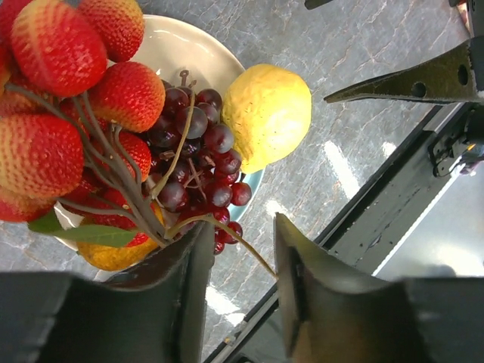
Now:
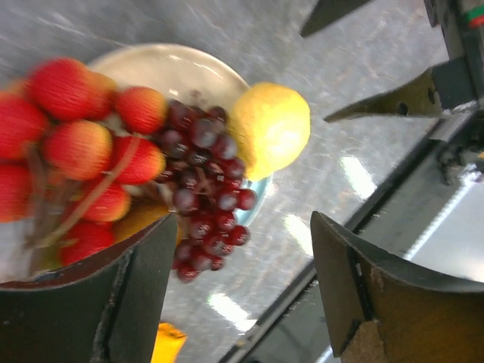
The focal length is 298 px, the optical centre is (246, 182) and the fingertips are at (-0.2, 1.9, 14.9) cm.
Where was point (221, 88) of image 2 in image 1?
[213, 68]
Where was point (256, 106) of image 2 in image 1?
[256, 91]
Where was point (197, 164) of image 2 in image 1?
[187, 155]
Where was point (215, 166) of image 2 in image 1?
[209, 158]
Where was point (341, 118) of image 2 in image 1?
[345, 99]
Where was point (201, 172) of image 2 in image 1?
[190, 163]
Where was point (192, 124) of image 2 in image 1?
[183, 110]
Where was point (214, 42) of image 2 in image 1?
[207, 17]
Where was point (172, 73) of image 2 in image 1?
[158, 49]
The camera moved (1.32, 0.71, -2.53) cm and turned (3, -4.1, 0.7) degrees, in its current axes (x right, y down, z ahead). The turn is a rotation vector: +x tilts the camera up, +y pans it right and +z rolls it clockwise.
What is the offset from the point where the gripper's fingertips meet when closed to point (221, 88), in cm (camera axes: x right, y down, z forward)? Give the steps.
Same point in image 1: (213, 68)
Lens distortion: small, but the parallax is too slight for a reliable depth
Estimated depth ≈ 28.8 cm
Right of the camera = (x − centre x) × depth ÷ focal length = (221 − 246) × 28.8 ÷ 298 = -2.4 cm
Down from the camera = (y − centre y) × depth ÷ focal length = (88 − 182) × 28.8 ÷ 298 = -9.1 cm
From the fingertips = (right, down, depth) − fingertips = (-2.4, -9.1, 28.8) − (-0.2, 1.9, 14.9) = (-2.2, -11.0, 13.9) cm
Is that point where the fingertips would close? no
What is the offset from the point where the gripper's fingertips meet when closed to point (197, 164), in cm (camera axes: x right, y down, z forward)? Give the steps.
Same point in image 1: (187, 155)
Lens distortion: small
Without the rotation = (187, 155) rotated by (-3, 4.1, -0.7) degrees = (209, 171)
Shift in x = 209 − 197 = 12 px
Pixels from centre = 209 − 246 = -37 px
Depth = (focal length × move right − pixels from centre × move ahead) ÷ shift = (298 × 1.32 − (-37) × (-2.53)) ÷ 12 = (393.36 − 93.61) ÷ 12 = 299.75 ÷ 12 = 25.0 cm
Right of the camera = (x − centre x) × depth ÷ focal length = (197 − 246) × 25.0 ÷ 298 = -4.1 cm
Down from the camera = (y − centre y) × depth ÷ focal length = (164 − 182) × 25.0 ÷ 298 = -1.5 cm
From the fingertips = (right, down, depth) − fingertips = (-4.1, -1.5, 25.0) − (-0.2, 1.9, 14.9) = (-3.9, -3.4, 10.1) cm
Is that point where the fingertips would close? no
